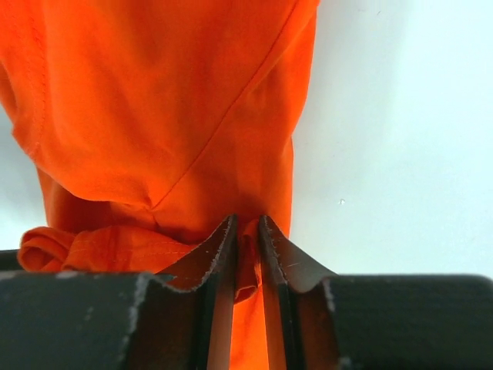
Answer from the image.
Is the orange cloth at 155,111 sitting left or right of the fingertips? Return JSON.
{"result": "left"}

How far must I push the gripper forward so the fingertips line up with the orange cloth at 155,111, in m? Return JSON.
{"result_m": 0.027}

